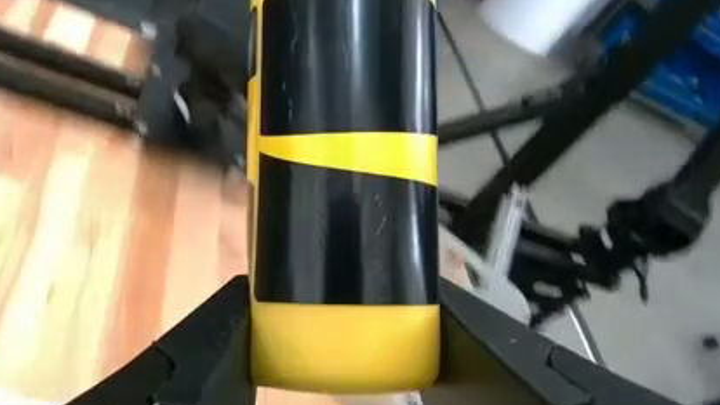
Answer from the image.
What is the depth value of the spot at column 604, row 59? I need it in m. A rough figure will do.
0.59
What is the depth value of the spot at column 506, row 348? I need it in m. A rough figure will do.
0.08
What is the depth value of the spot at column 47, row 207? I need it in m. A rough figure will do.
0.44
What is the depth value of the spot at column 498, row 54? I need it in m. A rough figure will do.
4.33
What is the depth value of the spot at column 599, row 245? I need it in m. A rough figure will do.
0.84
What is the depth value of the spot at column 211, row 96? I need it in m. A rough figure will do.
0.55
